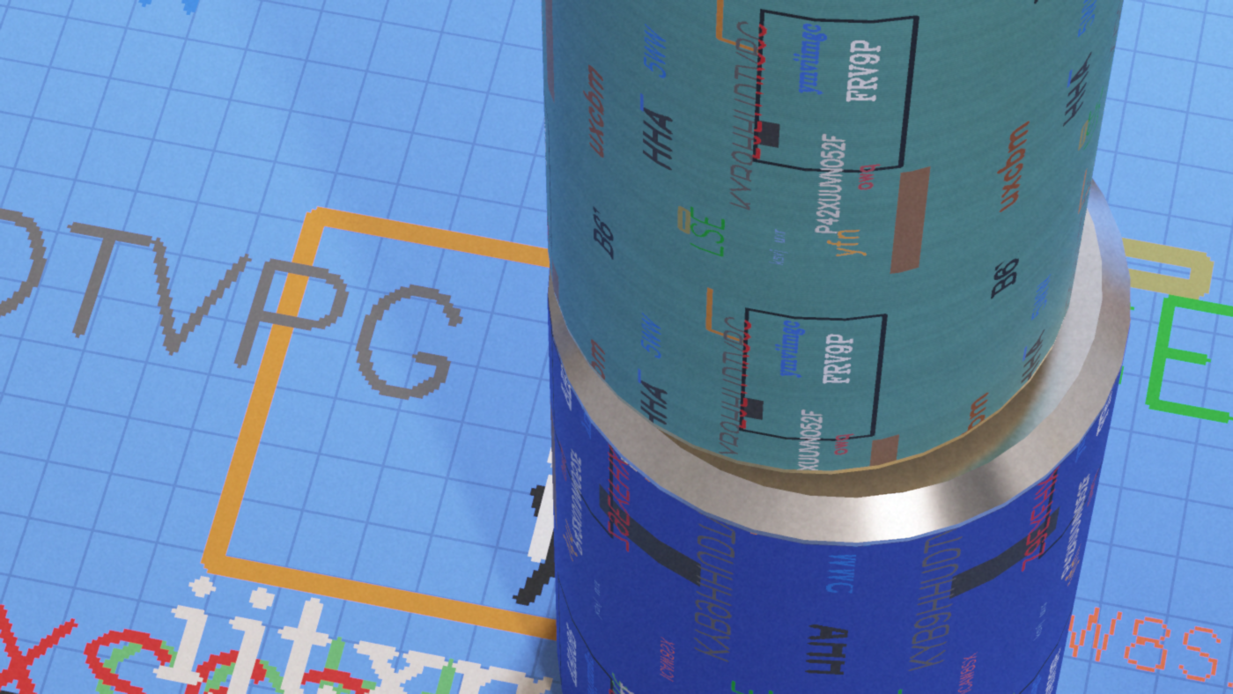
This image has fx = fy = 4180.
Operator: So how far is the point at (597,574) from the point at (1013,645) (centimetres)? Round it. Digits only.
Robot: 6
Operator: Is the point at (597,574) at less than 100 centimeters from the camera? Return a boolean.
Robot: true
Operator: Can you tell how far the point at (1105,165) is from the camera (centimetres)? Round it. Digits only.
Robot: 67
Operator: Please compute the straight-line distance between the point at (1073,304) and the point at (1009,240). (Unit: centimetres) Round it. Digits only.
Robot: 5
Operator: Report the depth value at the point at (1013,645). (Unit: centimetres) Round it. Digits only.
Robot: 55
